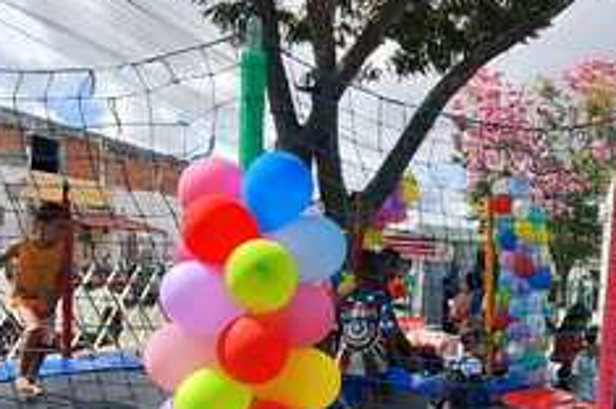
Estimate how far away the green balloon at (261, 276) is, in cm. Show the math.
Endpoints: (260, 238), (260, 315)
Physical size ≈ 15.7 cm
Size in pixels = 315 - 238 = 77 px
Focal length ≈ 860 px
Depth = focal length × physical size / size in pixels = 860 × 15.7 / 77 = 175.4 cm
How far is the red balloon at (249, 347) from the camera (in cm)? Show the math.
Endpoints: (217, 351), (289, 351)
Physical size ≈ 15.3 cm
Size in pixels = 289 - 217 = 72 px
Depth = focal length × physical size / size in pixels = 860 × 15.3 / 72 = 182.8 cm
